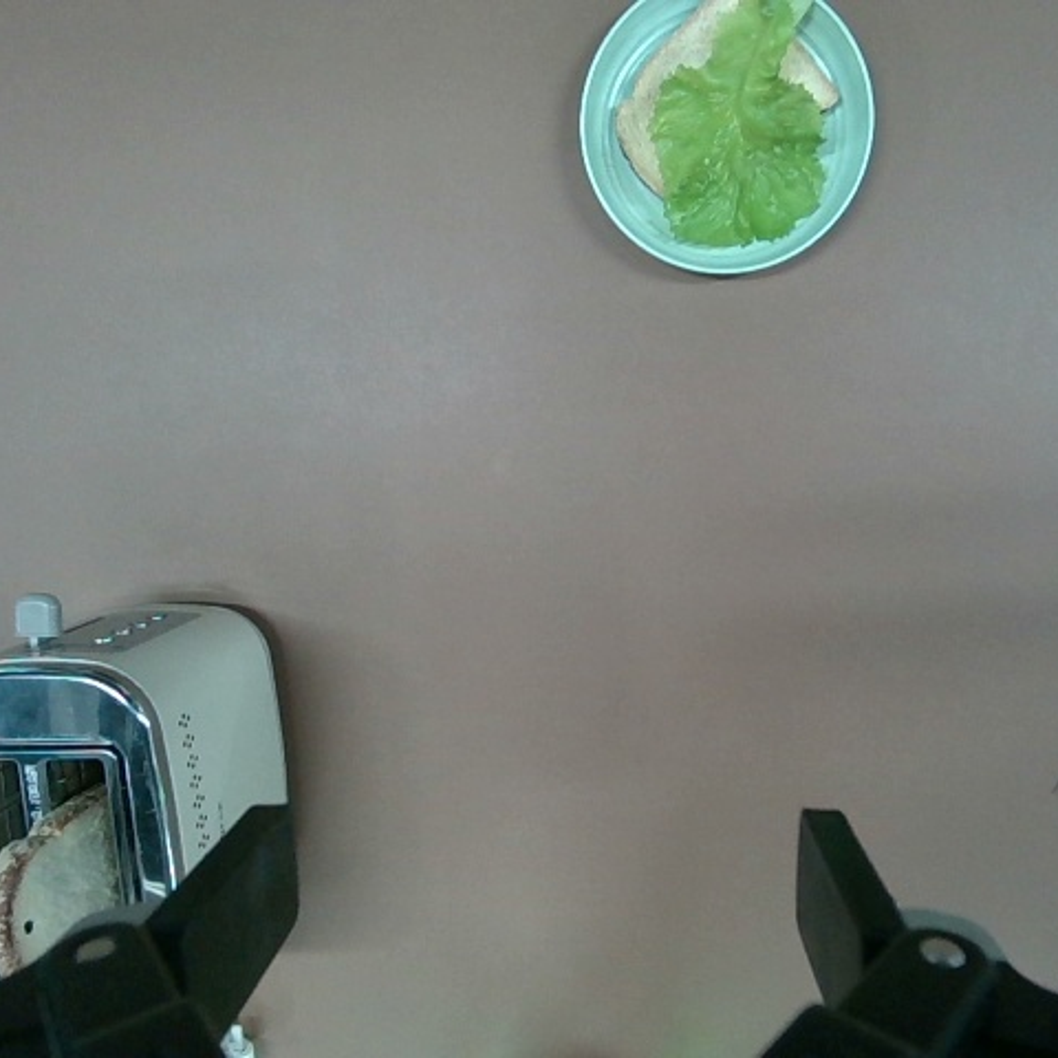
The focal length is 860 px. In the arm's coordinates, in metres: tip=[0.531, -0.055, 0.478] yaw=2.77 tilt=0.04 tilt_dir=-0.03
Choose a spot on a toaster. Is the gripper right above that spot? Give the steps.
Toaster: at (139, 710)
Spot straight below the gripper: (609, 556)
Gap right in the image ≈ -0.268 m
Gap up in the image ≈ -0.064 m
Image right, in the arm's axes = (cos(yaw), sin(yaw)) = (cos(2.77), sin(2.77)) = (-0.932, 0.363)
Image up, in the arm's axes = (-sin(yaw), cos(yaw)) = (-0.363, -0.932)
Move = gap right × image right + gap up × image up = -0.268 × (-0.932, 0.363) + (-0.064) × (-0.363, -0.932) = (0.273, -0.038) m
New position = tip + move = (0.531, -0.055) + (0.273, -0.038) = (0.804, -0.093) m
Distance to move = √(0.273² + (-0.038)²) = 0.276 m
Lined up (within 0.02 m)? 0.276 ≥ 0.02, so no
